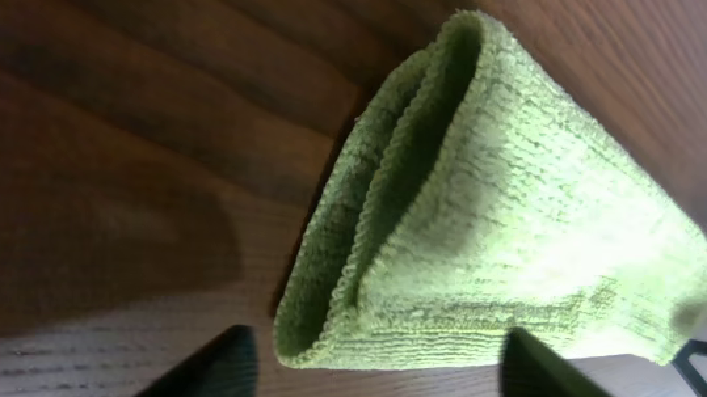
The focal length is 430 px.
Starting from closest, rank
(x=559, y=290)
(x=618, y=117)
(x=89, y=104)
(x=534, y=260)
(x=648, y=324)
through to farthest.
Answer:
(x=89, y=104) < (x=534, y=260) < (x=559, y=290) < (x=618, y=117) < (x=648, y=324)

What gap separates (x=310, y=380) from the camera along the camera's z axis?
0.464ft

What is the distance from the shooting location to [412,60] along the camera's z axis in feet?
0.37

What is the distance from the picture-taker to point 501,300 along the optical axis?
0.15 metres

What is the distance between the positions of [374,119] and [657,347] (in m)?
0.28

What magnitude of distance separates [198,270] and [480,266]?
8.0 cm

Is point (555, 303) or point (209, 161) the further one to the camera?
point (555, 303)

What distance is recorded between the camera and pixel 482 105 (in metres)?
0.10

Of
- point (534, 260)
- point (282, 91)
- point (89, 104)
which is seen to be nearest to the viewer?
point (89, 104)

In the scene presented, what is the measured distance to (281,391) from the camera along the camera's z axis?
0.444 feet

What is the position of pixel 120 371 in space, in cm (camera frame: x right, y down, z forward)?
(-5.5, 4.1, 10.3)

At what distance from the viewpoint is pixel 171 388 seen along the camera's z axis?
0.07m

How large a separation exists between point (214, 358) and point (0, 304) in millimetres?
45

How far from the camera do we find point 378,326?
116 millimetres

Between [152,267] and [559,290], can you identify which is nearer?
[152,267]

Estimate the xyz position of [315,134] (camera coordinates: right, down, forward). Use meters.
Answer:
(-0.010, -0.017, 0.112)

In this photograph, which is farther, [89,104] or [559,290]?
[559,290]

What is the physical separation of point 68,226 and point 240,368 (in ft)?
0.15

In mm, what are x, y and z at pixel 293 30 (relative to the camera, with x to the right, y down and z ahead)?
(-14, -39, 100)

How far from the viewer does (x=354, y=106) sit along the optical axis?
0.12 metres

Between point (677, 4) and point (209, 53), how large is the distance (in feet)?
0.78

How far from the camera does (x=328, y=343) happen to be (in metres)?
0.11

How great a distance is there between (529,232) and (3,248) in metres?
0.13
